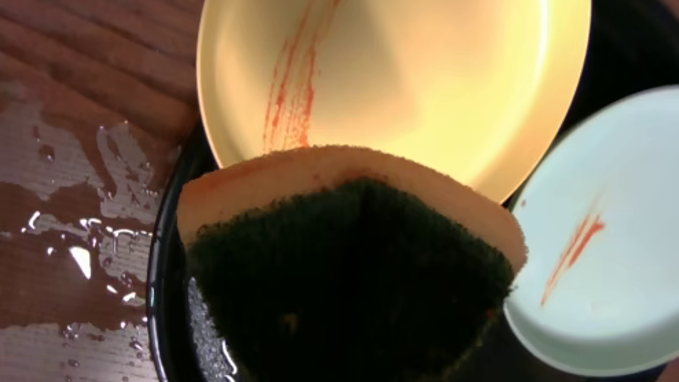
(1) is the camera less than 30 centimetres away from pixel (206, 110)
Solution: Yes
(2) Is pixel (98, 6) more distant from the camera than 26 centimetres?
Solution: No
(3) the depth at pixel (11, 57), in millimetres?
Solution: 184 millimetres
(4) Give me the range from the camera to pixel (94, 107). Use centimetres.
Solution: 19.8 centimetres
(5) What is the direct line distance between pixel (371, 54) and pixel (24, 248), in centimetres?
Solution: 18.7 centimetres
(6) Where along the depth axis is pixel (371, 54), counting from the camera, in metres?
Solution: 0.210 metres
